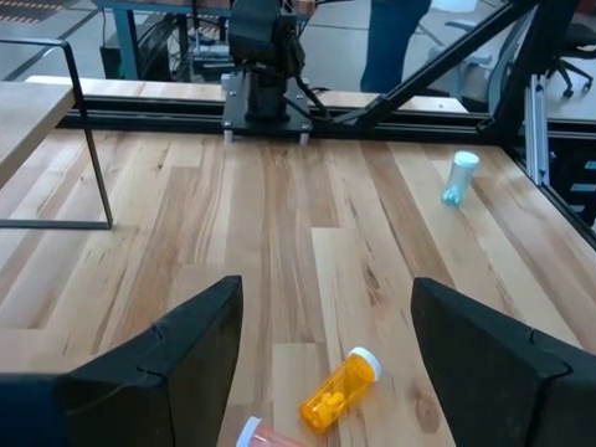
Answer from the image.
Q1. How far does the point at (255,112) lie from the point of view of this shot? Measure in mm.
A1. Around 569 mm

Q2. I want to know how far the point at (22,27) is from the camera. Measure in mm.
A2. Around 3145 mm

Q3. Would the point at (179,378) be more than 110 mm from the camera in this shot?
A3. No

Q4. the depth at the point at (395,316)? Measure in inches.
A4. Around 13.9 in

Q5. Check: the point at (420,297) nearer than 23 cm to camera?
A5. Yes

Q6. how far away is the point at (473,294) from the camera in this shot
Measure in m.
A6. Around 0.379 m

